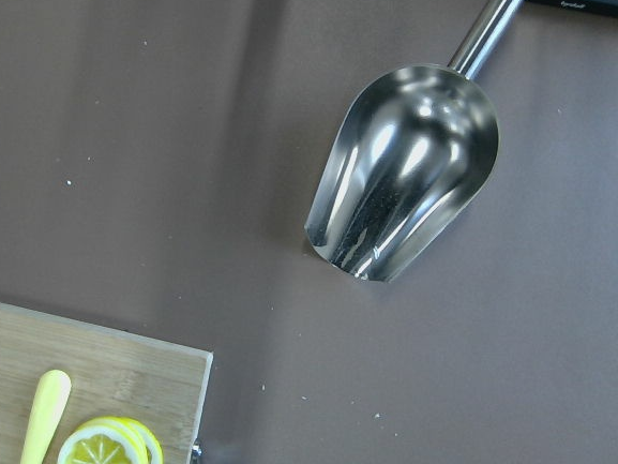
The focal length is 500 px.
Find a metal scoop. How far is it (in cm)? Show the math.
Position in the image: (411, 158)
Edge pixels: (383, 77), (497, 134)
Size in pixels = √((497 - 383)² + (134 - 77)²) = 127 px
True size ≈ 7.7 cm
Distance = focal length · true size / size in pixels = 500 · 7.7 / 127 = 30.3 cm
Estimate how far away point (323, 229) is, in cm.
33.2
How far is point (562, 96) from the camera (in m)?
0.342
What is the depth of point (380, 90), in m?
0.312
